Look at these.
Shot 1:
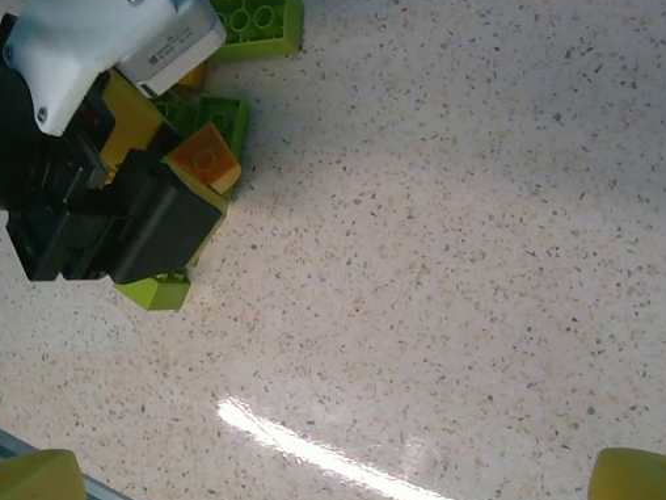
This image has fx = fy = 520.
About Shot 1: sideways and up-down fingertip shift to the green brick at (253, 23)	Left: 1.8 inches, up: 3.0 inches
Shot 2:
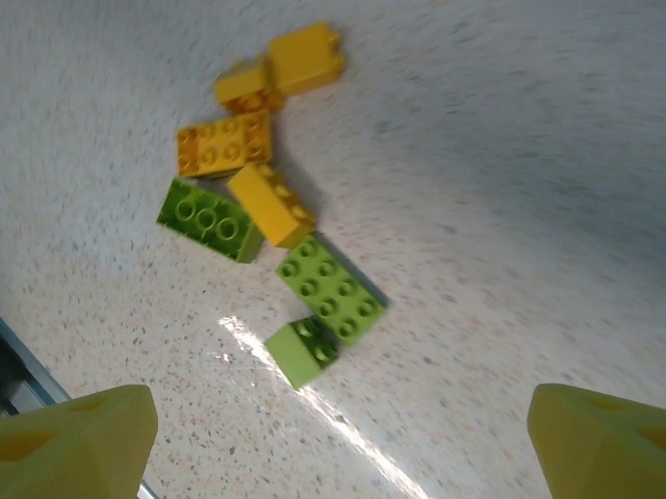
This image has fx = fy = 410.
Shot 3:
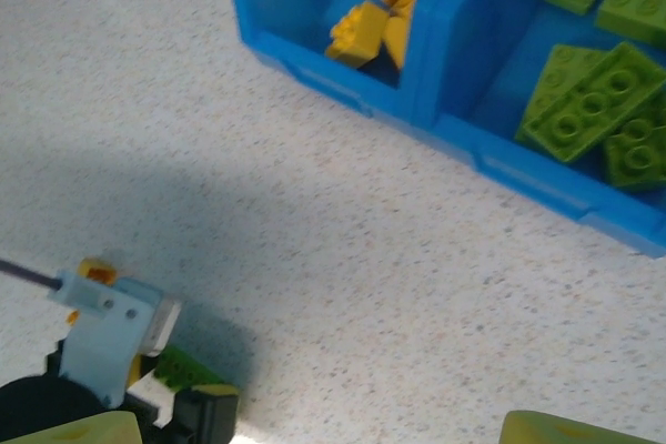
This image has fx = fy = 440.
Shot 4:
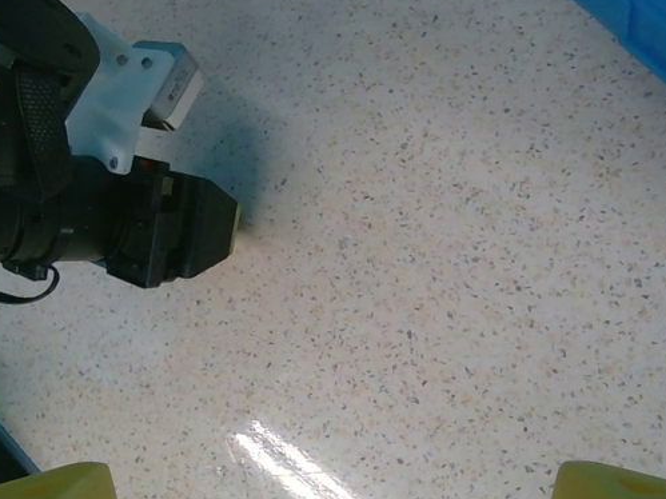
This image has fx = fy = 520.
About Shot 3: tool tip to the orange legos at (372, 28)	11.3 inches
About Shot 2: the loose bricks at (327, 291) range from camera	9.3 inches
